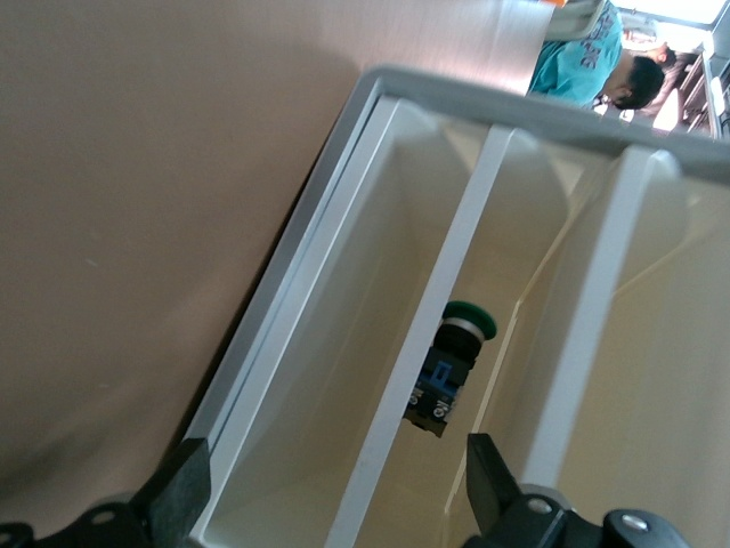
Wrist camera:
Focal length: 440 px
(1) Where do I need to move, side to side and up and down, to be pointing at the green button at (451,365)?
Solution: 0.060 m to the right, 0.001 m up
(2) What is the remaining forward travel for the fingers to reach the green button at (451,365)?
Solution: about 0.104 m
